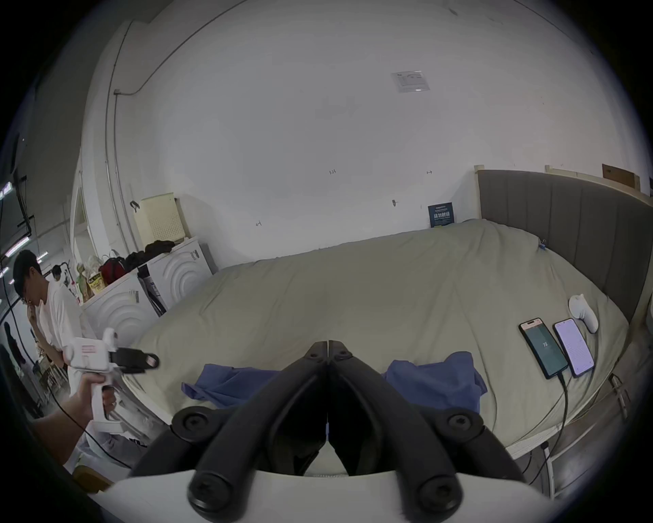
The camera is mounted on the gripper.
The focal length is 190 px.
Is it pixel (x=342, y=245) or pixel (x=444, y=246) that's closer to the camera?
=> Pixel (x=444, y=246).
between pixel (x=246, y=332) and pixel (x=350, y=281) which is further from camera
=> Pixel (x=350, y=281).
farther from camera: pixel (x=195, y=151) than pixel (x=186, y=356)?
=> Yes.
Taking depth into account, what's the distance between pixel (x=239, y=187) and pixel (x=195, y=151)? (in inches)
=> 24.4 in.
